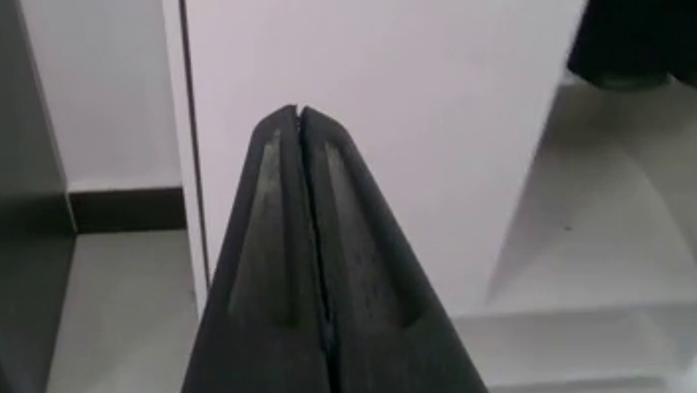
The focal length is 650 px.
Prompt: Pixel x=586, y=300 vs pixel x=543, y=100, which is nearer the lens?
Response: pixel x=543, y=100

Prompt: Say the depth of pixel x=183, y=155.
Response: 16.0 inches

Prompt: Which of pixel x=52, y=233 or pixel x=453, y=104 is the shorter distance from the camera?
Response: pixel x=453, y=104

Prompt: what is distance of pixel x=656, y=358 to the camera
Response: 27.4 inches

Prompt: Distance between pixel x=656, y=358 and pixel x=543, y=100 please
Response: 15.1 inches

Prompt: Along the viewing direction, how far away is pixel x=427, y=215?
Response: 19.1 inches

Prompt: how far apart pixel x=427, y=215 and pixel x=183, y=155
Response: 7.1 inches

